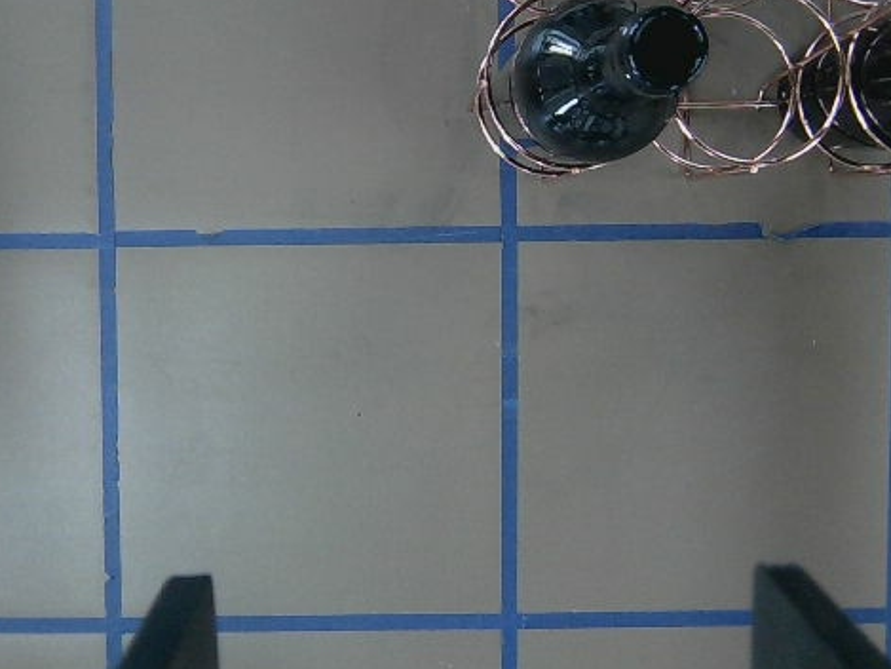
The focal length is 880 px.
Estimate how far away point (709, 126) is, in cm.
53.3
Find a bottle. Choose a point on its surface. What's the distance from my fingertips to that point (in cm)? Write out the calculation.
Where the fingertips would meet: at (477, 582), depth ≈ 16.0 cm
Bottle: at (608, 59), depth ≈ 30.4 cm
Forward = object depth − fingertip depth = 30.4 − 16.0 = 14.4 cm
Right of the fingertips ≈ 5.6 cm
Down from the fingertips ≈ -12.8 cm
Distance = √(forward² + right² + down²) = √(14.4² + 5.6² + (-12.8)²) = 20.1 cm
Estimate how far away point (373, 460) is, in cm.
54.0
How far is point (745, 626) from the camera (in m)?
0.543
